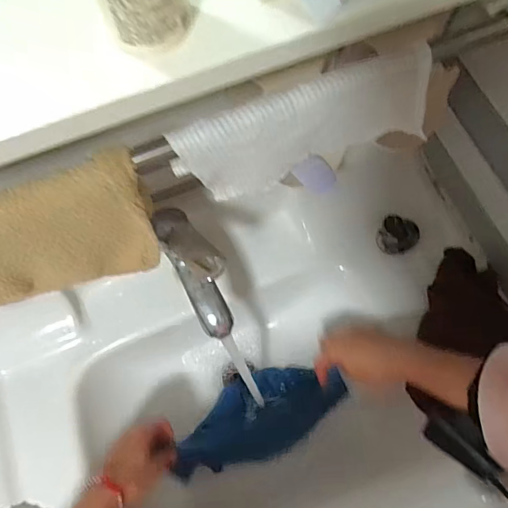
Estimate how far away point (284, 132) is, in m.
0.33
